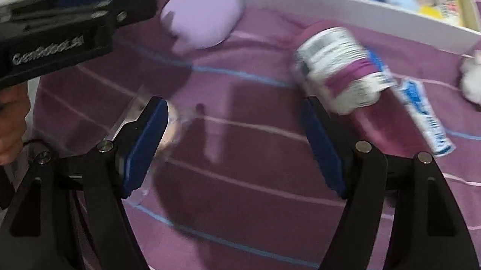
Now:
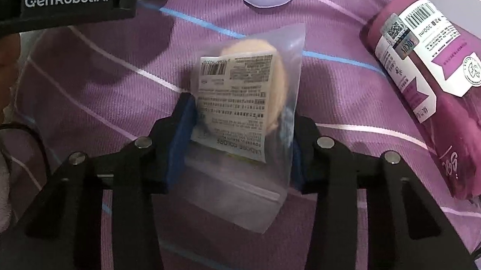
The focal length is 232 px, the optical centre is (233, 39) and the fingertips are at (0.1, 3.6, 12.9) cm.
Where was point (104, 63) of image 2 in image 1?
[100, 87]
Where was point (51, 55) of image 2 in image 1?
[59, 83]
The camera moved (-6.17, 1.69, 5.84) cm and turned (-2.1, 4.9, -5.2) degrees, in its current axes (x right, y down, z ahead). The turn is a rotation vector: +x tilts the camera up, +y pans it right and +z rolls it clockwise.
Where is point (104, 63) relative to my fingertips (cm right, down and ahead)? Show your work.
Same point in image 1: (100, 87)
Lens distortion: too large to triangulate
Depth by eye ≈ 12.6 cm
Right of the camera ≈ -7.9 cm
Down from the camera ≈ 1.5 cm
From the fingertips = (right, down, depth) − fingertips = (-7.9, 1.5, 12.6) − (0.1, 3.6, 12.9) = (-8.0, -2.1, -0.3) cm
Is that point where the fingertips would close? no
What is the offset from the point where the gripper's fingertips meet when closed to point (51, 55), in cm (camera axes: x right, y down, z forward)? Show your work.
Same point in image 1: (59, 83)
Lens distortion: too large to triangulate
Depth by eye ≈ 12.4 cm
Right of the camera ≈ -12.5 cm
Down from the camera ≈ 1.1 cm
From the fingertips = (right, down, depth) − fingertips = (-12.5, 1.1, 12.4) − (0.1, 3.6, 12.9) = (-12.6, -2.5, -0.5) cm
Is that point where the fingertips would close? no
